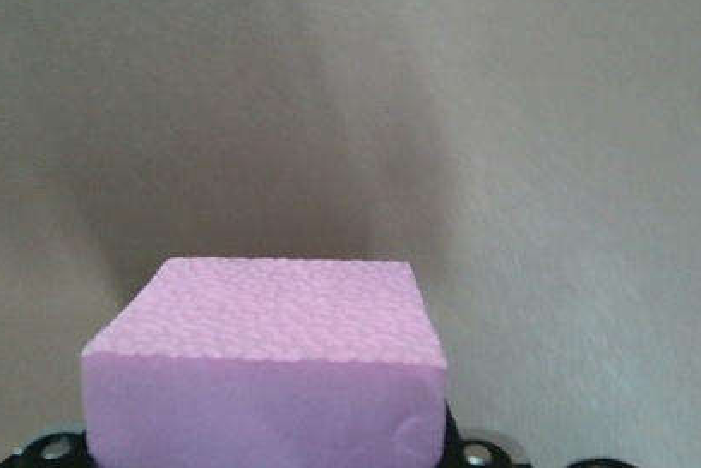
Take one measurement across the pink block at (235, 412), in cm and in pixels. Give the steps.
True size ~ 5.9 cm
Opposite edges: (84, 412), (444, 412)
Size in pixels = 444 - 84 = 360 px
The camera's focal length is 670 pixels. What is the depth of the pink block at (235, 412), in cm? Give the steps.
Depth = focal length * true size / size in pixels = 670 * 5.9 / 360 = 11.0 cm
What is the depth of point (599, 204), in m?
0.180
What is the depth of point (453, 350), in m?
0.189
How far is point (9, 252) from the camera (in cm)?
19.6
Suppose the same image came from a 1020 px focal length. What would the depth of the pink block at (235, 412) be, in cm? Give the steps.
Depth = focal length * true size / size in pixels = 1020 * 5.9 / 360 = 16.7 cm
